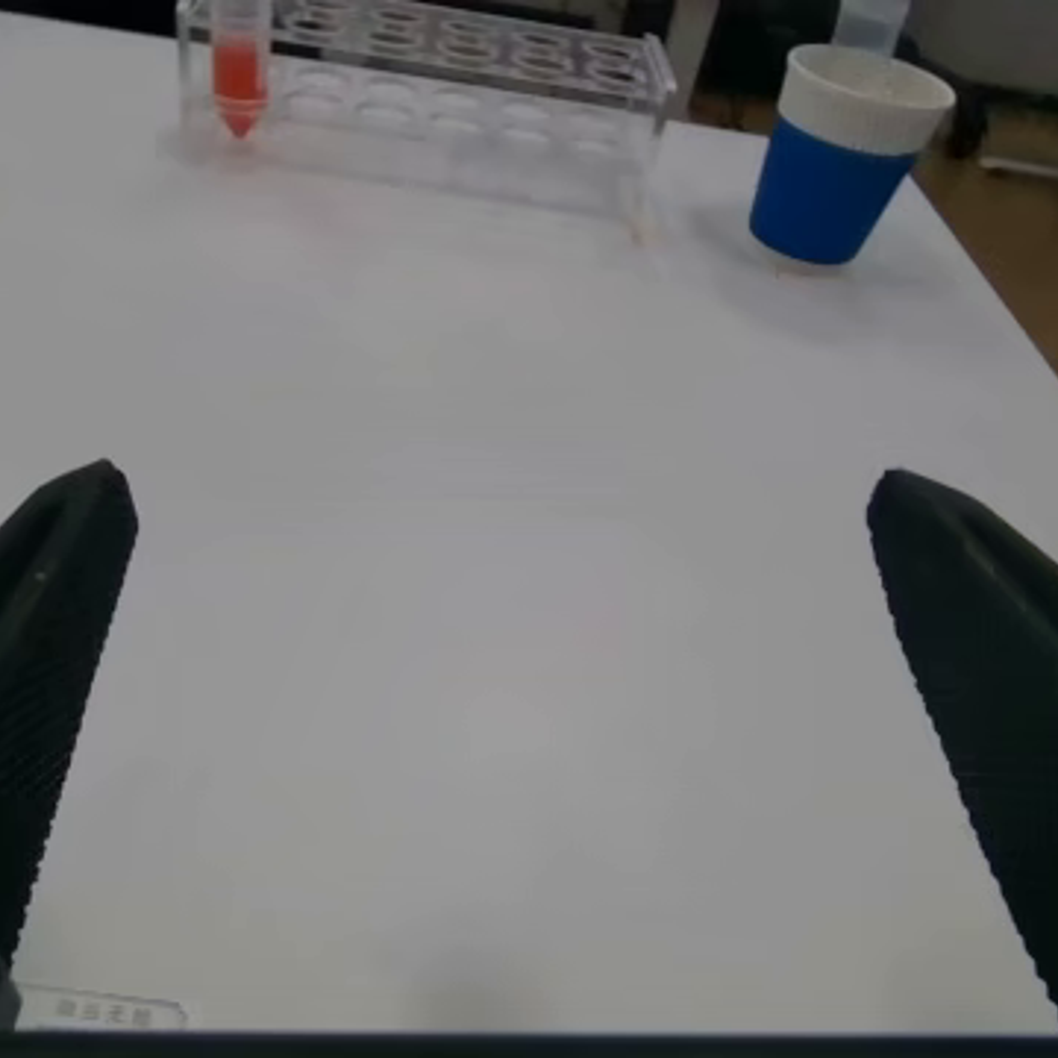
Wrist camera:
The camera is separated from the blue paper cup by 430 mm.
A gripper closing on the blue paper cup needs an opening of about 65 mm.
A ruler laid along the blue paper cup would read about 100 mm.
